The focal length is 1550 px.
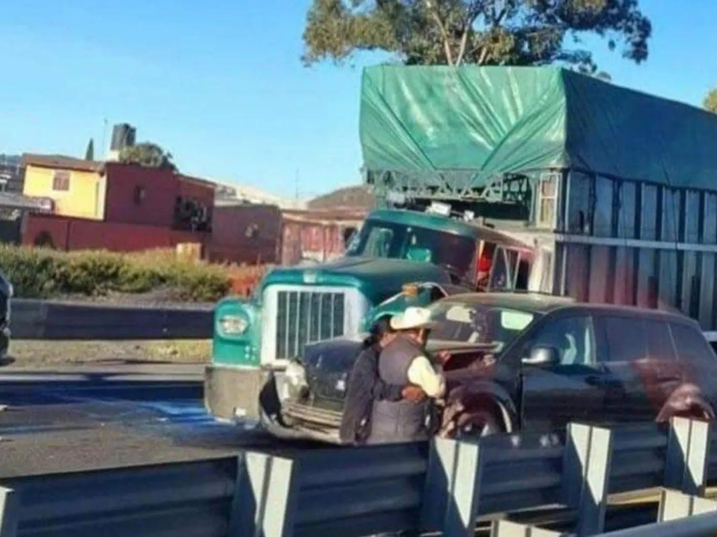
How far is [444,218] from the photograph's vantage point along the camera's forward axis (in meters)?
17.1

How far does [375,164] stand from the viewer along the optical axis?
64.1ft

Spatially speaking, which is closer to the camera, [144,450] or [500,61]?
[144,450]

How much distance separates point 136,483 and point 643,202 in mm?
15180

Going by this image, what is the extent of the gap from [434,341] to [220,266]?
36.0 meters

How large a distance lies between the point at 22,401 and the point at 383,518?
1048 cm

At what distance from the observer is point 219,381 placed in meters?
14.6

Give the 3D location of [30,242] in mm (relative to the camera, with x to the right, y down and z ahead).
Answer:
(-12012, -968, 56791)

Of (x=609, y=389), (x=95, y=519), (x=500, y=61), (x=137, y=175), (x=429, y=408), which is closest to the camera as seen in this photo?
(x=95, y=519)

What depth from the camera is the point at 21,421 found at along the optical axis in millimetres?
15255

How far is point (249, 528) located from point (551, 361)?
20.7 feet

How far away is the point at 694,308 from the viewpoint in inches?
860

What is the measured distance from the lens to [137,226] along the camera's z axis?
6377cm

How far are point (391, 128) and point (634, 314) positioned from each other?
662 centimetres

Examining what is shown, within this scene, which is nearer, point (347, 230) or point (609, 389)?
point (609, 389)

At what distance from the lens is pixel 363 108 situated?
19906 mm

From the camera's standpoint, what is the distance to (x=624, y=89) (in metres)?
19.8

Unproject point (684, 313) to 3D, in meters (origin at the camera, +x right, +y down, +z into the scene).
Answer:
(4.49, 0.62, 21.32)

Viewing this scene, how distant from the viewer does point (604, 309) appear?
1332 centimetres

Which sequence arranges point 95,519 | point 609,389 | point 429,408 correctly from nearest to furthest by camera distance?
point 95,519
point 429,408
point 609,389

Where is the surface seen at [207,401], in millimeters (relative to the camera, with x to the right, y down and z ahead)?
(-1439, 1271, 14731)

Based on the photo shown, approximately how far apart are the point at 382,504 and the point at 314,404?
543 cm

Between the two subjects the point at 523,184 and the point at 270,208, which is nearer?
the point at 523,184
